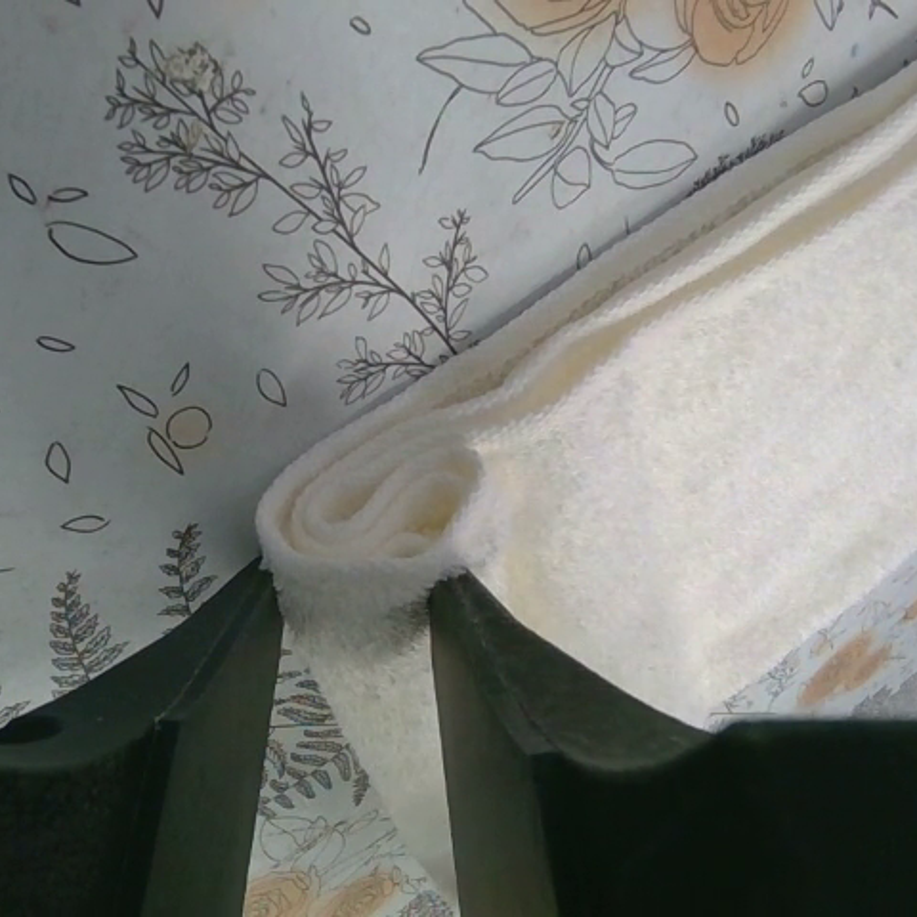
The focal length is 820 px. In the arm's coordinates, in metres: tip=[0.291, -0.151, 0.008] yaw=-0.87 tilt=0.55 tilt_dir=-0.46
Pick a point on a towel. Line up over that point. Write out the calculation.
Towel: at (866, 329)
Spot straight below the gripper: (353, 574)
Error right in the image ≈ 0.127 m
Error up in the image ≈ 0.020 m
Image right, in the arm's axes = (cos(yaw), sin(yaw)) = (cos(-0.87), sin(-0.87)) = (0.645, -0.764)
Image up, in the arm's axes = (-sin(yaw), cos(yaw)) = (0.764, 0.645)
Move = error right * image right + error up * image up = 0.127 * (0.645, -0.764) + 0.020 * (0.764, 0.645) = (0.097, -0.084) m
Goal = tip + move = (0.291, -0.151) + (0.097, -0.084) = (0.388, -0.235) m
Distance to move = sqrt(0.097^2 + (-0.084)^2) = 0.128 m
Lined up to begin with (within 0.02 m)? 0.128 >= 0.02, so no
